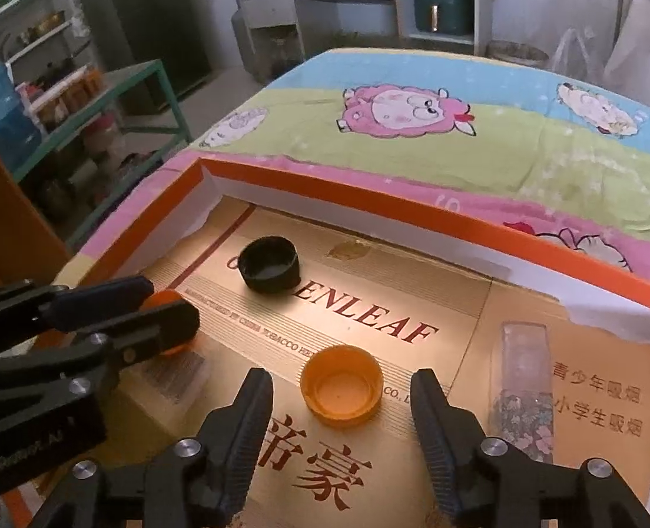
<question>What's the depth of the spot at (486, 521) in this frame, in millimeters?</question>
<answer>The camera is 58 mm from the spot at (486, 521).</answer>
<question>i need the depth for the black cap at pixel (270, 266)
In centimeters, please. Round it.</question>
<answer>Approximately 18 cm.</answer>
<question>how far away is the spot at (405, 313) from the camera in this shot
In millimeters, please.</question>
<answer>I'd say 156 mm.</answer>
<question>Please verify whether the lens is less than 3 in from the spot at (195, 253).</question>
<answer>No</answer>
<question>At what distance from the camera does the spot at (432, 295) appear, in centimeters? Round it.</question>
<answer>Somewhere near 16 cm.</answer>
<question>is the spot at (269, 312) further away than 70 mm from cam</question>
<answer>Yes</answer>
